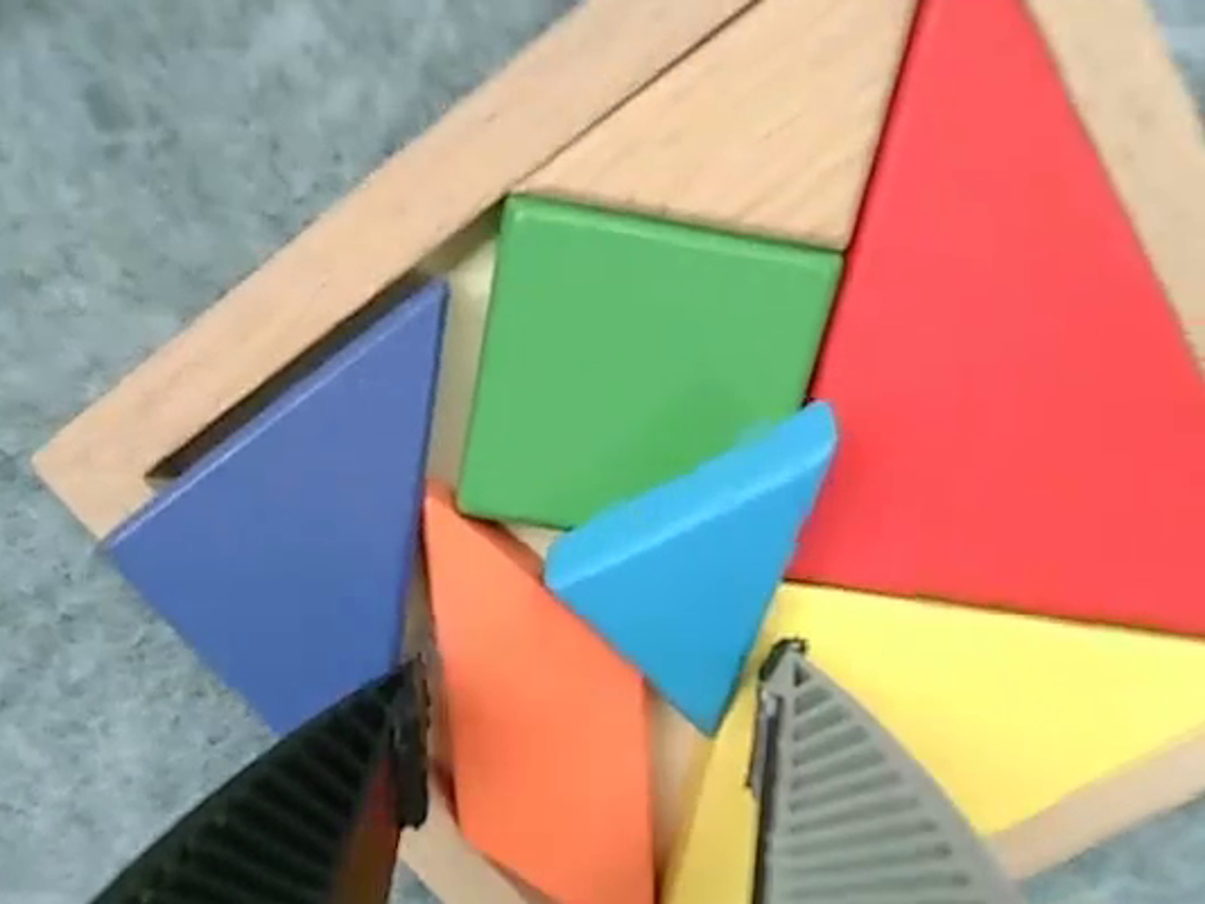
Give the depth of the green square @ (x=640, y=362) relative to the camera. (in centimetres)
10.8 cm
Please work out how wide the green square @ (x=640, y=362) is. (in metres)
0.034 m
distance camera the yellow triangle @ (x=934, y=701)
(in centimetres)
12.3 cm
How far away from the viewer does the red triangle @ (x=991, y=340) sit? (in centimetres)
10.6 cm
